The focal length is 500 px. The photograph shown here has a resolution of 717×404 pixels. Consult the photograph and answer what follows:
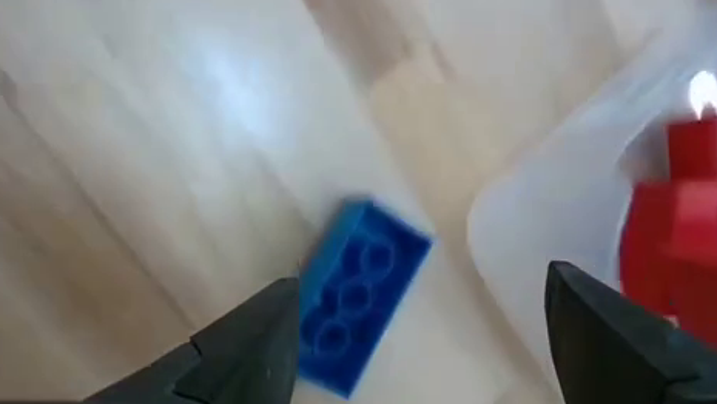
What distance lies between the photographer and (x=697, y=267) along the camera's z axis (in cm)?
20.7

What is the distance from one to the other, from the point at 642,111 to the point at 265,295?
0.225 metres

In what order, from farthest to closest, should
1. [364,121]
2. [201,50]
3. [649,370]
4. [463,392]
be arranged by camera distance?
[463,392]
[364,121]
[201,50]
[649,370]

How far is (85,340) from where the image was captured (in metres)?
0.161

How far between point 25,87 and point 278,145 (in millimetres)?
80

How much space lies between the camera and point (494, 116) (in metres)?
0.216

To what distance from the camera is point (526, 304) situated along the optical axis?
0.755 feet

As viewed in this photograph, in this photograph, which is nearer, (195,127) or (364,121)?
(195,127)

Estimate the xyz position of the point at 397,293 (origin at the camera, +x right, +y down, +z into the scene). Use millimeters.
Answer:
(14, 34, 186)

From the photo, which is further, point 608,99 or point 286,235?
point 608,99

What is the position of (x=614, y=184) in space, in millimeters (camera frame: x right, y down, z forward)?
(123, -8, 242)

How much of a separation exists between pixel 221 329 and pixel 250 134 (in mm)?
111

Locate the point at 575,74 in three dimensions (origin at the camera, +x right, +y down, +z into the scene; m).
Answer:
(0.100, -0.058, 0.232)

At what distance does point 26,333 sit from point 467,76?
185 mm

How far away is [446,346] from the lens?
0.215 meters

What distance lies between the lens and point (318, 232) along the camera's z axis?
189mm

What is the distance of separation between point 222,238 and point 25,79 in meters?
0.077

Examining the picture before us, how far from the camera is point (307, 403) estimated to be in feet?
0.630

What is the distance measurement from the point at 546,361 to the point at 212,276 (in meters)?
0.162

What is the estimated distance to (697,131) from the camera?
9.13 inches

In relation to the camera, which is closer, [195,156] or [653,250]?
[195,156]

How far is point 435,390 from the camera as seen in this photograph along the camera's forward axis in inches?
8.44

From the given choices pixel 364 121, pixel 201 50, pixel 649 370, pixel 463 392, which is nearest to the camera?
pixel 649 370
